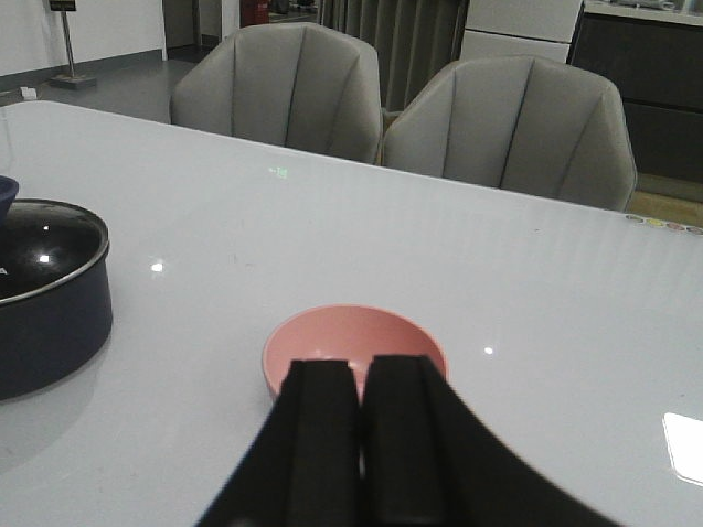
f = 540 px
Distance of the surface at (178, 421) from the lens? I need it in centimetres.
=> 40.5 cm
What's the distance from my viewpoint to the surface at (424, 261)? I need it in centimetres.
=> 65.0 cm
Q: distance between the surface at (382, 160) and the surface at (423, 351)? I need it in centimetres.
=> 74.7 cm
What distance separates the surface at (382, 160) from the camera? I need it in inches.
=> 44.0 in
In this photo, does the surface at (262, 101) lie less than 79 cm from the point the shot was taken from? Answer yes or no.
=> no
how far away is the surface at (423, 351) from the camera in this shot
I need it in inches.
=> 16.7 in
